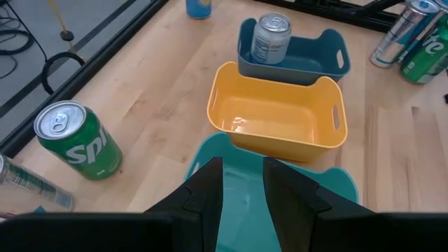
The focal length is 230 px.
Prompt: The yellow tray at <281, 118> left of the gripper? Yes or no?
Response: no

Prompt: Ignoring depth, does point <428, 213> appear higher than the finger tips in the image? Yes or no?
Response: no

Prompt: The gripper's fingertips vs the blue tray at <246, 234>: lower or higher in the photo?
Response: higher

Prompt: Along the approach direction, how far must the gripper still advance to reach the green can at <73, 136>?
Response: approx. 14.0 centimeters

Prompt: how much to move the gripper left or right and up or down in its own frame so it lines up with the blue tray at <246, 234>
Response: right: 1.9 centimeters, down: 19.5 centimeters

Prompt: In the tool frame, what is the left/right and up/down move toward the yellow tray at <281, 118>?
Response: right: 9.4 centimeters, down: 7.6 centimeters

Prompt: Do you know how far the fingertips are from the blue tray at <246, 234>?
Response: approx. 24.8 centimeters

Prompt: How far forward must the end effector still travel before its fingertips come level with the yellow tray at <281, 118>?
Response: approx. 31.8 centimeters

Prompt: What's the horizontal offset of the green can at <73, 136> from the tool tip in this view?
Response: left: 18.3 centimeters

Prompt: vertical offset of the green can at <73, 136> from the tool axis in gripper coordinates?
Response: down: 4.1 centimeters

